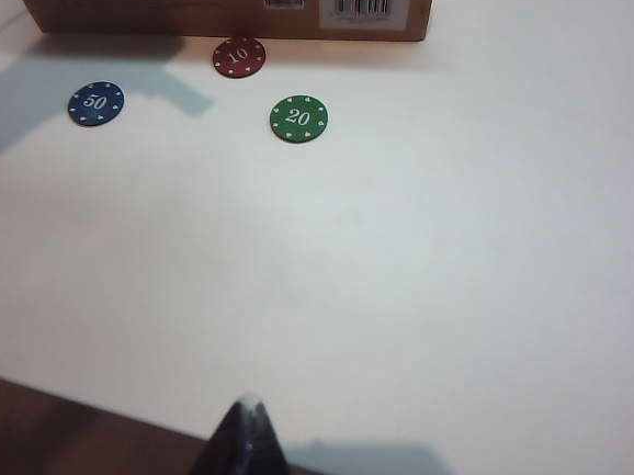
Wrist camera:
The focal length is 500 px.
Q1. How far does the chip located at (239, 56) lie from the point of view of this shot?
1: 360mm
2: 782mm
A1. 1

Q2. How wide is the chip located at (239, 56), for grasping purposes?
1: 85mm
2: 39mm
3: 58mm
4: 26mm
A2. 2

